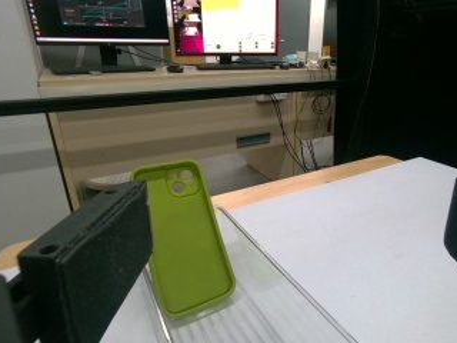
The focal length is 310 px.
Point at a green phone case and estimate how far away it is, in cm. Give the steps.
Position in the image: (192, 272)
Edge pixels: (158, 165), (202, 309)
Size in the image = sqrt((202 - 158)^2 + (309 - 165)^2) = 151 px
Physical size ≈ 15.4 cm
Depth = focal length * physical size / size in the image = 310 * 15.4 / 151 = 31.6 cm
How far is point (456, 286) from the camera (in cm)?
33.5
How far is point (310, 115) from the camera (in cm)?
189.3
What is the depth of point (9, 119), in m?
1.122
